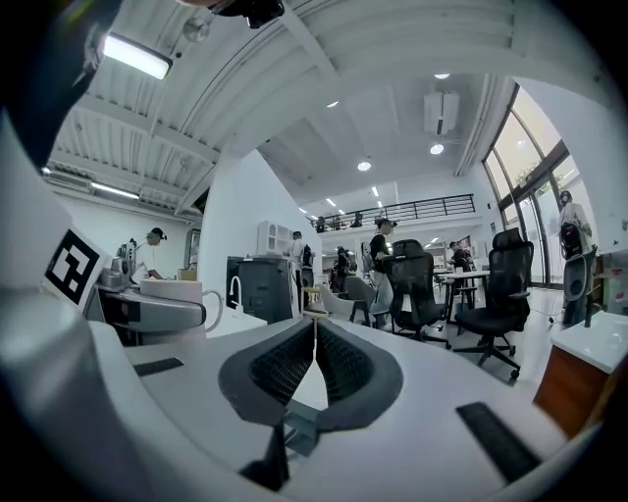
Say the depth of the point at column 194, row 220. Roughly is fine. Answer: The point at column 194, row 220 sits about 367 cm away.
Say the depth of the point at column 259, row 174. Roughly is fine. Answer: The point at column 259, row 174 sits about 327 cm away.
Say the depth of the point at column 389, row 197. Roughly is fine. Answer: The point at column 389, row 197 sits about 655 cm away.
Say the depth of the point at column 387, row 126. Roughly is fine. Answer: The point at column 387, row 126 sits about 400 cm away.
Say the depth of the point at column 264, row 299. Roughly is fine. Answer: The point at column 264, row 299 sits about 143 cm away.
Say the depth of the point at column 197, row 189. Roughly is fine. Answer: The point at column 197, row 189 sits about 235 cm away.
